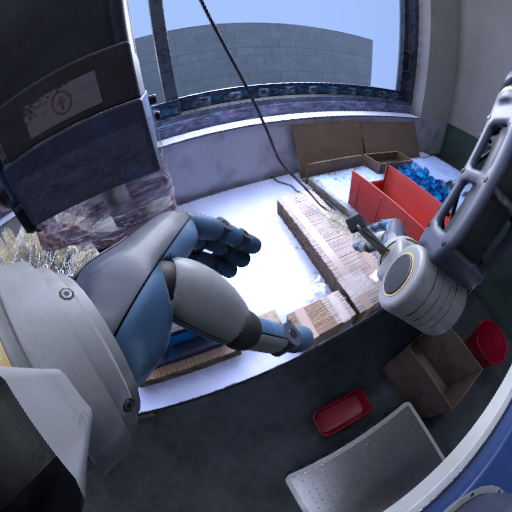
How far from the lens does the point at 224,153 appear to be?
693 mm

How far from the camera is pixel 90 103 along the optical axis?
4.43 inches

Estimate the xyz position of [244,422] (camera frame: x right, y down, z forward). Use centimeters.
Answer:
(-5.2, 75.8, 87.6)

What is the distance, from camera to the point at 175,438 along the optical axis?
32.08 inches

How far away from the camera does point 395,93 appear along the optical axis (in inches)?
33.38

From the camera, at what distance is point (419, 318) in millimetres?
168

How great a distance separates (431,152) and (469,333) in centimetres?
119.2

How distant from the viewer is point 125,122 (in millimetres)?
133

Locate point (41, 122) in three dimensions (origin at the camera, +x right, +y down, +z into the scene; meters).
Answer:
(-0.159, -0.099, 0.100)

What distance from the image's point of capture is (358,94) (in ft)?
2.636

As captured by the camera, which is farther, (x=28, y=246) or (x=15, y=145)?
(x=28, y=246)

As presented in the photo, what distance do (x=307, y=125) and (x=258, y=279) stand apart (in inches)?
22.86

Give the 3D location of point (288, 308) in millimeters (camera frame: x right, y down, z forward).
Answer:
(64, 103, 449)

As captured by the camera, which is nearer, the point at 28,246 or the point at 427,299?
the point at 427,299

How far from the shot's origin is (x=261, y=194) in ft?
2.427

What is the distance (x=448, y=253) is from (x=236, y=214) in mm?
584

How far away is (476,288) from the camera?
1.148 metres

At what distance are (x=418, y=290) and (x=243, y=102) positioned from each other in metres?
0.753

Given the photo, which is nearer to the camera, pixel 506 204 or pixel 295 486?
pixel 506 204

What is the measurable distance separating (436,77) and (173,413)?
2.206 metres

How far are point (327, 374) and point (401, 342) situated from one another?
0.470m

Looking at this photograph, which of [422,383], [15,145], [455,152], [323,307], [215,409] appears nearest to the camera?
[15,145]

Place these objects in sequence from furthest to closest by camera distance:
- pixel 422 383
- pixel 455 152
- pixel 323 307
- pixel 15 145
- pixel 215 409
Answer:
pixel 455 152 → pixel 215 409 → pixel 422 383 → pixel 323 307 → pixel 15 145
